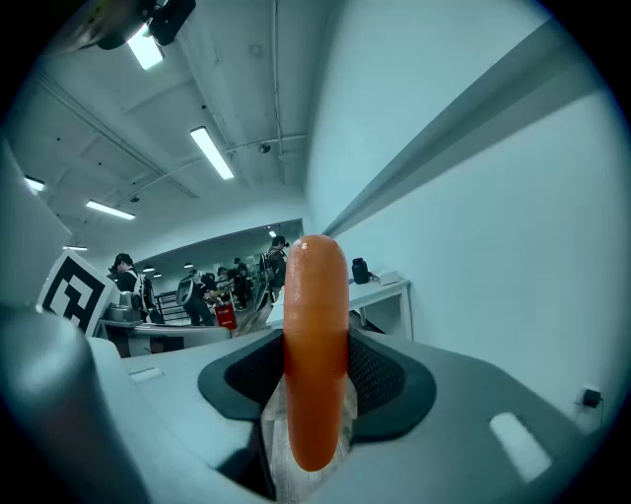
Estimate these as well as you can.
Give me the range from the camera to pixel (360, 358). -> 0.07 m
What distance is pixel (288, 190) from the camera at? -> 3.63 m
Need depth of pixel (377, 312) from the camera. -> 1.45 m
Estimate the distance that separates pixel (294, 138) and pixel (236, 206). -> 2.18 m
How far is pixel (340, 185) from where the picture was taken? -> 1.46 m
Please identify which of pixel (294, 138) and pixel (236, 206) is nearest the camera. -> pixel (294, 138)
Depth estimate for pixel (245, 320), please. -> 3.02 m
